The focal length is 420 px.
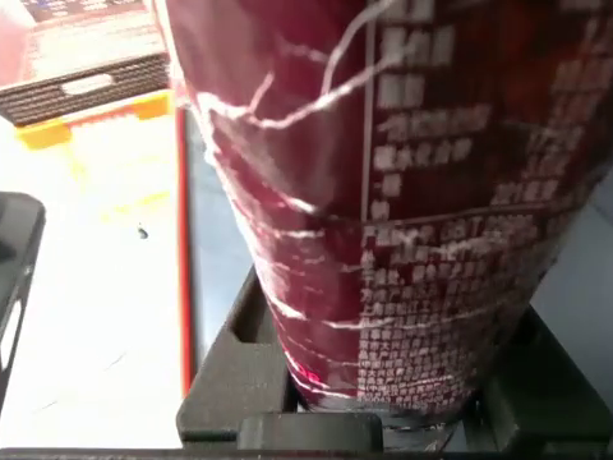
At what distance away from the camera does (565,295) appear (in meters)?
0.261

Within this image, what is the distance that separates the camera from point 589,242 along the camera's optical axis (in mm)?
288

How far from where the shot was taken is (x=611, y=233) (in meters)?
0.288

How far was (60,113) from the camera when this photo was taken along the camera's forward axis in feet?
2.231

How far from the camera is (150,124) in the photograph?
771mm

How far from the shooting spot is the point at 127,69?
0.679 metres

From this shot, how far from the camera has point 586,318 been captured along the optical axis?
0.248 meters

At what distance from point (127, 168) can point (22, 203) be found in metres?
0.373

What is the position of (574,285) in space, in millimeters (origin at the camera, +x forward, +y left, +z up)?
(266, -180, -37)

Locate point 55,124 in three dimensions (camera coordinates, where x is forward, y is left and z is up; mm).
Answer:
(689, 392, 166)

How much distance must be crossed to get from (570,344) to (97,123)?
2.453ft

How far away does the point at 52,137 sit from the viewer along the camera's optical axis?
703mm

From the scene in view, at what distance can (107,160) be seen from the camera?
0.795m

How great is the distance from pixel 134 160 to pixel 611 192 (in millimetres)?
770

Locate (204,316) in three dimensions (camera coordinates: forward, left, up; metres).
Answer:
(0.274, 0.064, -0.055)
